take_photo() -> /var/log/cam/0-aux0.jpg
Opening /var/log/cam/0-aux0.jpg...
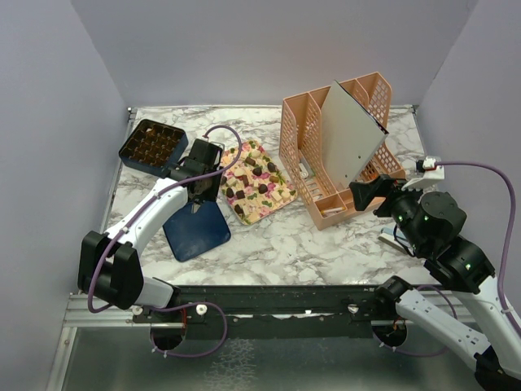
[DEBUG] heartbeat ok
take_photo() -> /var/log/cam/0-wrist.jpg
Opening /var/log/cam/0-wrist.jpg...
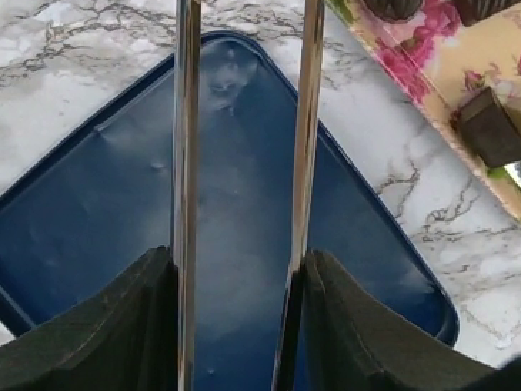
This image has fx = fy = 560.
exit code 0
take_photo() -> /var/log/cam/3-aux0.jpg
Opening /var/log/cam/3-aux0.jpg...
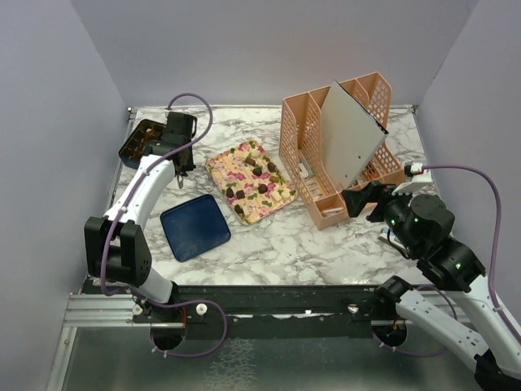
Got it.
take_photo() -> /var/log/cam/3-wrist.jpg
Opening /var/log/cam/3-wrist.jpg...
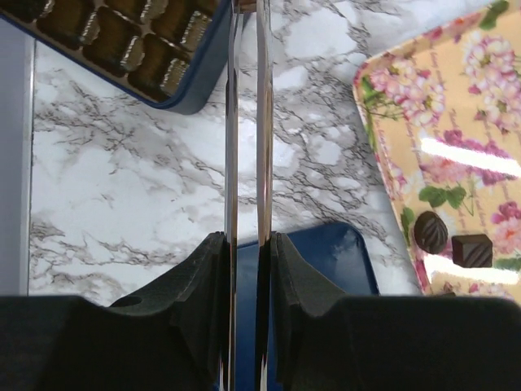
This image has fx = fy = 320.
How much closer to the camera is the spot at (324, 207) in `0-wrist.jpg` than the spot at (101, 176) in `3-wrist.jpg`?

62 millimeters

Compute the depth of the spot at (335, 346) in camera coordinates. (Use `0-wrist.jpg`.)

About 85 millimeters

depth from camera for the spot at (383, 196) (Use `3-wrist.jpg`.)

About 282 millimeters

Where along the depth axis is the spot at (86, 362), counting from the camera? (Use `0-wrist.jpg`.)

About 75 millimeters

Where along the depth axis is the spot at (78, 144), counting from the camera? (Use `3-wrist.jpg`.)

About 315 millimeters

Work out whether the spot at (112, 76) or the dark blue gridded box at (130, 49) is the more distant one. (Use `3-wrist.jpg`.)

The dark blue gridded box at (130, 49)

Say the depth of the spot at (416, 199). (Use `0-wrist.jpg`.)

About 252 millimeters

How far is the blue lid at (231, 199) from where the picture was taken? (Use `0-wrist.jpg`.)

About 260 millimeters

